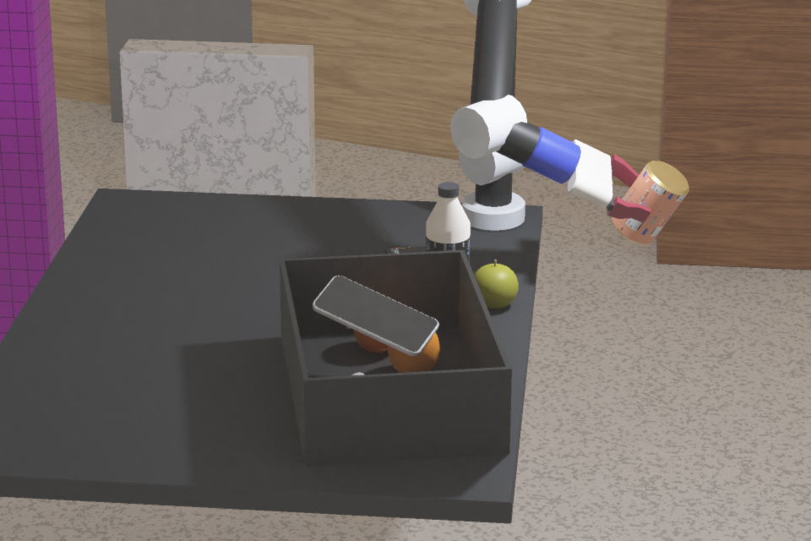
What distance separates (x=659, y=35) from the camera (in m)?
5.57

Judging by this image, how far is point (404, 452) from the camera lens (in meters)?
2.66

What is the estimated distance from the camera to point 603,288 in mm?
5146

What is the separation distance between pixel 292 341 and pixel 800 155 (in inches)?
103.79

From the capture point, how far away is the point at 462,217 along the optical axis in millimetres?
3025

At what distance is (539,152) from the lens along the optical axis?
3.09m

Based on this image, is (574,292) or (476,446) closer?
(476,446)

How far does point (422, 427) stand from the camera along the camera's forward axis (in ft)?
8.70

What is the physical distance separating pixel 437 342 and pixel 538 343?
2.03 meters

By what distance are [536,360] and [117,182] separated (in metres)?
1.54

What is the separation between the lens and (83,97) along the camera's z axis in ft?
21.00

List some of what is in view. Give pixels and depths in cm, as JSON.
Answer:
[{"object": "can", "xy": [655, 196], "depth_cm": 311.7}]

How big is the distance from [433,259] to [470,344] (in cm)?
14.0

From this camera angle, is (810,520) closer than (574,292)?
Yes

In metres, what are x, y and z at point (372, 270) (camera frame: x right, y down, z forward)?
(-0.046, 0.001, 2.968)

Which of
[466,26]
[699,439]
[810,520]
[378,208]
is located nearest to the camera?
[378,208]

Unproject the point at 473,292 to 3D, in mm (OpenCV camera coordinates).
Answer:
(92, 29, 2871)

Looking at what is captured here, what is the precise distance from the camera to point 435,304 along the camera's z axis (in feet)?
9.85
